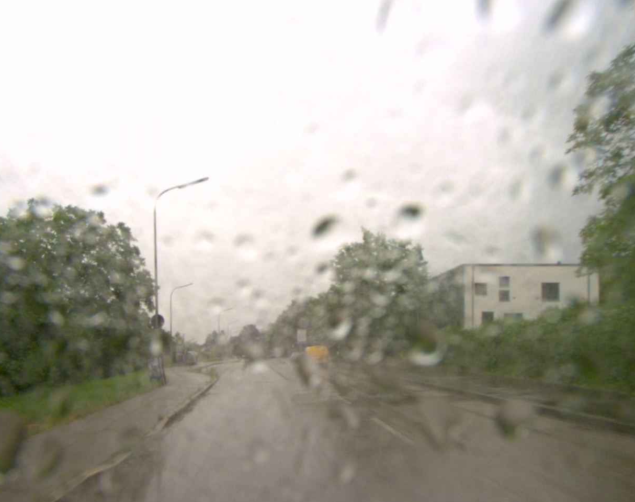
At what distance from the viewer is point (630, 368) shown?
13.1m

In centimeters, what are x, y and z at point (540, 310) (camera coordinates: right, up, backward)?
(2317, -668, -5321)

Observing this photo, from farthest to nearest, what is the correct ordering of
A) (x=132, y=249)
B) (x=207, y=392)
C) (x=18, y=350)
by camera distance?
(x=132, y=249), (x=207, y=392), (x=18, y=350)

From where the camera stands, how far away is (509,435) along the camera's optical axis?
8936mm

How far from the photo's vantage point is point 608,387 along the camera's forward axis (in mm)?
14097

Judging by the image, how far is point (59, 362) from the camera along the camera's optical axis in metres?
17.6

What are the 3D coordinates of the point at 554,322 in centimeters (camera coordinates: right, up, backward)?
(854, -276, -1844)

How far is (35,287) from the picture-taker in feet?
50.1

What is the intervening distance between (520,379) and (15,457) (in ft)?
60.7

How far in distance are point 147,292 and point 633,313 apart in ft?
98.8

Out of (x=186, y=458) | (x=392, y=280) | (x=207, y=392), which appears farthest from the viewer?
(x=392, y=280)

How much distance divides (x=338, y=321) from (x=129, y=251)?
2783 cm

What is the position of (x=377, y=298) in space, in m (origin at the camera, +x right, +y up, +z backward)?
(6.30, -5.42, -54.03)

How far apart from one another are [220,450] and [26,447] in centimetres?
329

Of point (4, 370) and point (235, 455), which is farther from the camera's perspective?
point (4, 370)

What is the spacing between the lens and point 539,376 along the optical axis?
18.0 metres

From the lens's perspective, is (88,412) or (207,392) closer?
(88,412)

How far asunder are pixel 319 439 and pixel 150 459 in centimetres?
326

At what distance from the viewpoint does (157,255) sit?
66.2 ft

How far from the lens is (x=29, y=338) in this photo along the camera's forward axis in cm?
1420

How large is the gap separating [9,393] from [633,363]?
686 inches

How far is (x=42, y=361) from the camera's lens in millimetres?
14335

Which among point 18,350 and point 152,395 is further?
point 152,395
